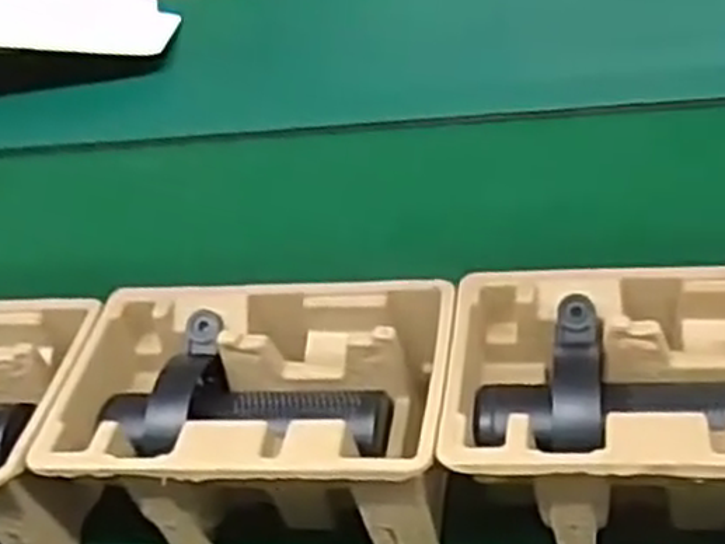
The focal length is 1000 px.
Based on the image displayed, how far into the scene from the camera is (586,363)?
0.547m

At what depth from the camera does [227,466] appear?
1.741 feet

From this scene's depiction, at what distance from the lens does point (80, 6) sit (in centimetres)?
122.7

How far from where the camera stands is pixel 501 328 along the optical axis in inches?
23.78

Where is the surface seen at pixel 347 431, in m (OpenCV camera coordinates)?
(-0.008, 0.085, 0.538)

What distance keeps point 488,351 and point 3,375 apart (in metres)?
0.302

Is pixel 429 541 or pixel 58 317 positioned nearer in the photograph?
pixel 429 541

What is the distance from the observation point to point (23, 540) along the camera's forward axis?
614 mm

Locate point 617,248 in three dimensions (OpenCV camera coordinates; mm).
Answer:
(199, -18, 776)

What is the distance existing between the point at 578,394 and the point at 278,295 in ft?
0.665

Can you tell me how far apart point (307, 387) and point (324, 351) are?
2.5 cm

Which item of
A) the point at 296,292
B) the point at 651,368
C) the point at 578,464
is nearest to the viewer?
the point at 578,464

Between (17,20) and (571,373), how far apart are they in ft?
2.905

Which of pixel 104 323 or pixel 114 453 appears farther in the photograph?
pixel 104 323

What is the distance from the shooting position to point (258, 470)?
1.731 feet

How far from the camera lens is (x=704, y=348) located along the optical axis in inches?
22.59

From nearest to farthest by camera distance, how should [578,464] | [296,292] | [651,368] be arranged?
1. [578,464]
2. [651,368]
3. [296,292]

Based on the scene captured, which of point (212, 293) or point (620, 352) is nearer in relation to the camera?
point (620, 352)

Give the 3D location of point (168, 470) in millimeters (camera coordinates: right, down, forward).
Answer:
(-102, 104, 537)

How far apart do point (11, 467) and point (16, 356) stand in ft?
0.300

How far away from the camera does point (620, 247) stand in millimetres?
775

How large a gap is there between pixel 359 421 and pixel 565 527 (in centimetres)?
12.6

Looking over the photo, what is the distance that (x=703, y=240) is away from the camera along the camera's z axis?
745 mm
